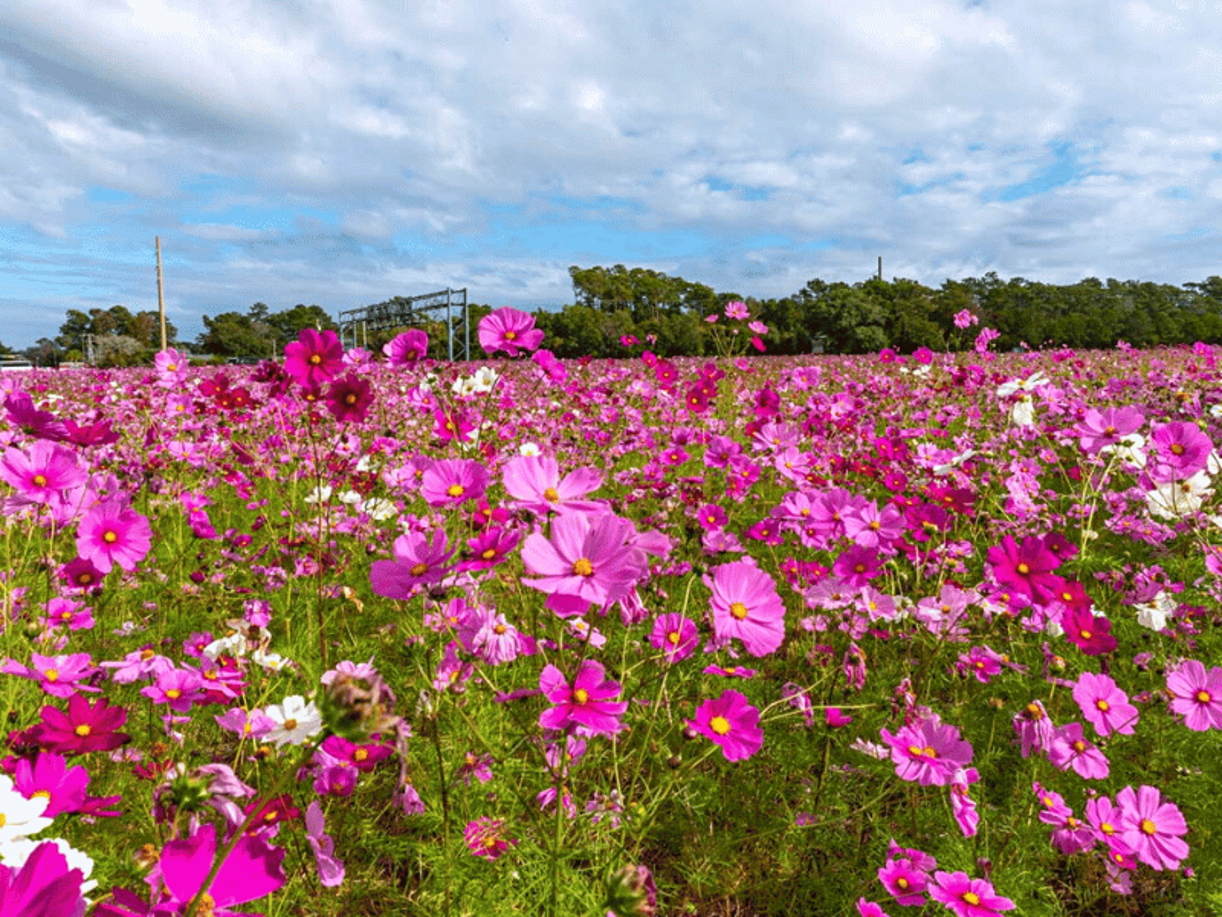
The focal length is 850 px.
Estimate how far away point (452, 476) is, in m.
0.797
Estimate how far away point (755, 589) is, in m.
0.738
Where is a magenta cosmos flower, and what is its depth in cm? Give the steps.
Position in the image: (585, 560)
Endpoints: (523, 561), (643, 558)
Size in the image = √((643 − 523)² + (561 − 558)²) = 120 px
True size ≈ 9.1 cm
Distance from the camera = focal length × true size ÷ size in the image = 850 × 9.1 ÷ 120 = 64.5 cm
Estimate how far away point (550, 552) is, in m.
0.652
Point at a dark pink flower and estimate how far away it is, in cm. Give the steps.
Position in the image: (232, 874)
Endpoints: (161, 868), (283, 871)
Size in the image = √((283 − 161)² + (871 − 868)²) = 122 px
True size ≈ 6.8 cm
Distance from the camera = focal length × true size ÷ size in the image = 850 × 6.8 ÷ 122 = 47.4 cm
